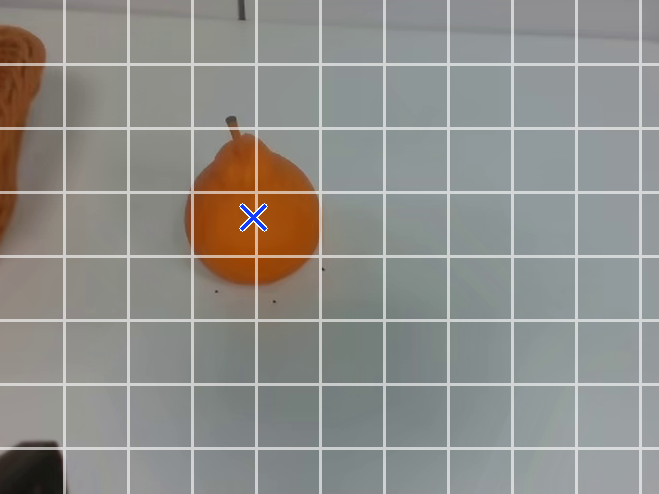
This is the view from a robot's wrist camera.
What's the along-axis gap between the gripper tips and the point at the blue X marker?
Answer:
12.4 inches
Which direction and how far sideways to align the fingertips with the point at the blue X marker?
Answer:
2.2 inches to the left
